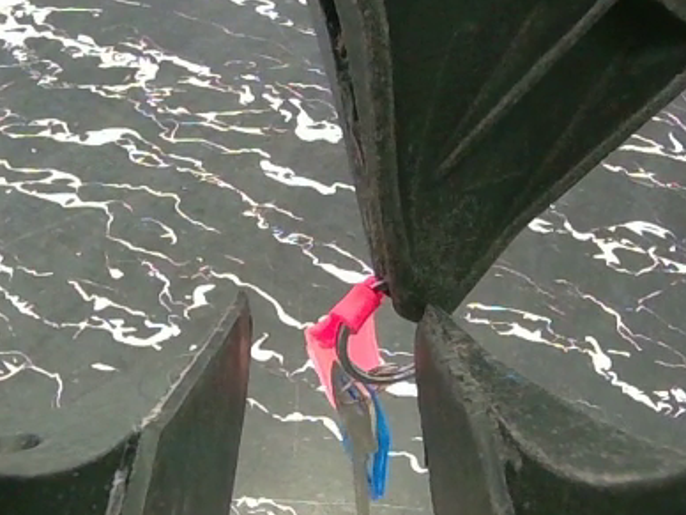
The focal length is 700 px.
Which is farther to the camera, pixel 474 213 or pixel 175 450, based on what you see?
pixel 474 213

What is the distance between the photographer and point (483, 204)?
5.40 inches

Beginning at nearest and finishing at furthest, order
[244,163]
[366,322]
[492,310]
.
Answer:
1. [366,322]
2. [492,310]
3. [244,163]

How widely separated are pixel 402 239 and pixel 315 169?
1.021ft

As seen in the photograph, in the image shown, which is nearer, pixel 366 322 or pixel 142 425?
pixel 142 425

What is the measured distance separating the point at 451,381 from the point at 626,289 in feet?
1.066

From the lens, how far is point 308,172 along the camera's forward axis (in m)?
0.438

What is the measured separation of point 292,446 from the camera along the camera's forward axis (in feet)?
1.008

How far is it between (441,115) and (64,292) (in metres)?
0.284

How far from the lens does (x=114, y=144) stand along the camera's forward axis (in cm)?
44.1

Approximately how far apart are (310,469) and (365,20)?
0.235 m

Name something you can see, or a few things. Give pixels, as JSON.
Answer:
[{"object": "blue key", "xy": [368, 448]}]

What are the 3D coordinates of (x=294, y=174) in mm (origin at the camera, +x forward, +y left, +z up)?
(435, 31, 52)

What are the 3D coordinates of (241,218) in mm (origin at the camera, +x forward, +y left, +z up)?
(404, 59, 23)

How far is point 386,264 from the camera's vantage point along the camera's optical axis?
14.2cm

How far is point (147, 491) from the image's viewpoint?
0.232 feet

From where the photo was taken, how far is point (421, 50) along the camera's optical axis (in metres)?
0.117

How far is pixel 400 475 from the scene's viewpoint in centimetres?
30.2
